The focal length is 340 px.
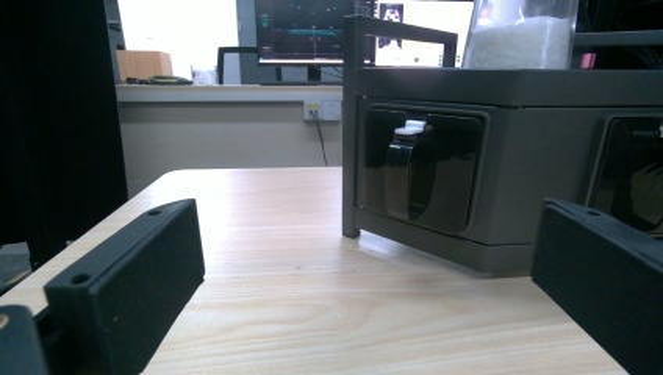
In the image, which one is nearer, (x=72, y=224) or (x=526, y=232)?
(x=526, y=232)

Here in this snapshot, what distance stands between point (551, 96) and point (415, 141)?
67mm

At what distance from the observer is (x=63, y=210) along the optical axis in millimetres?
1193

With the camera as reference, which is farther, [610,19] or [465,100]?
[610,19]

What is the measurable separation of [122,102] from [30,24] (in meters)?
0.416

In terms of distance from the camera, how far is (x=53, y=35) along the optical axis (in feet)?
3.552

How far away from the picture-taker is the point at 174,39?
11.372ft

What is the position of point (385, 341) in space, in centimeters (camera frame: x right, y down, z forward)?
(2.3, 6.7, 14.8)

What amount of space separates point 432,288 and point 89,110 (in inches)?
53.20

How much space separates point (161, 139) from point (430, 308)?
1592 mm

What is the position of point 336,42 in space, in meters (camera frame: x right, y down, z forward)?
(0.027, -0.763, 1.783)

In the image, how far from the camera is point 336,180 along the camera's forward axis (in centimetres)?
39.2

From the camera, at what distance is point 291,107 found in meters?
1.542

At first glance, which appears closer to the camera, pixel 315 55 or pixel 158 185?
pixel 158 185

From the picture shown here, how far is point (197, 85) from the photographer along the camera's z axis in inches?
57.49

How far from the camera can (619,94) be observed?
166 millimetres

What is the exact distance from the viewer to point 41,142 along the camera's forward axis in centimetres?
112.3
